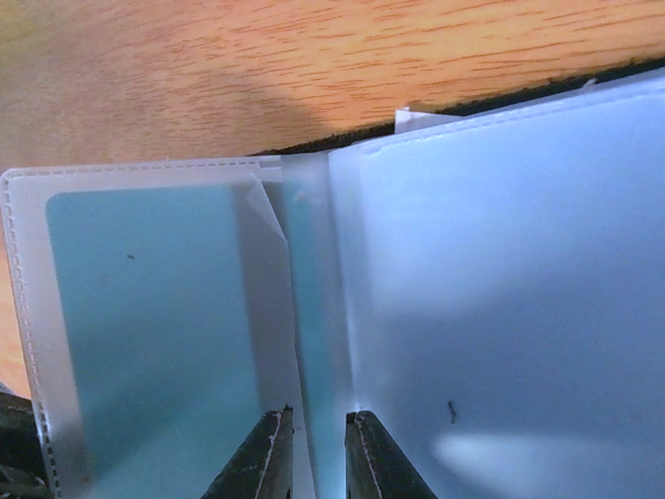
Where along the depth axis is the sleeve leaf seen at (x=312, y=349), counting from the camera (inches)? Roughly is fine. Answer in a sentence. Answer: Relative to the camera, the sleeve leaf seen at (x=312, y=349) sits at a depth of 4 inches.
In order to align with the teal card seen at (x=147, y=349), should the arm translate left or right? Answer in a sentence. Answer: For alignment with the teal card seen at (x=147, y=349), the direction of travel is left.
